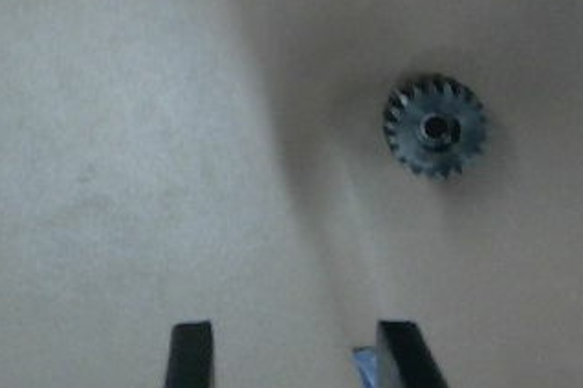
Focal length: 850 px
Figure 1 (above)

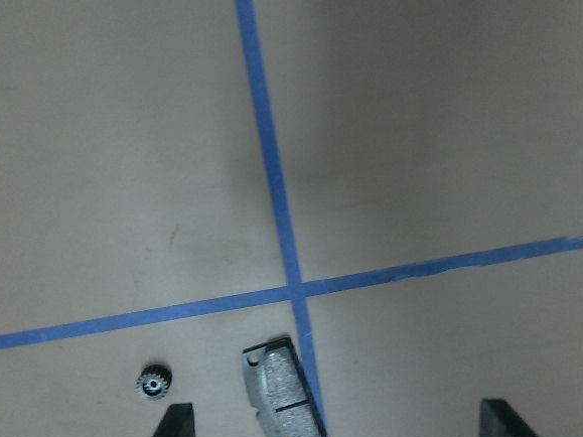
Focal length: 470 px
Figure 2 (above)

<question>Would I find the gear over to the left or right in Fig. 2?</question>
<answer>Left.</answer>
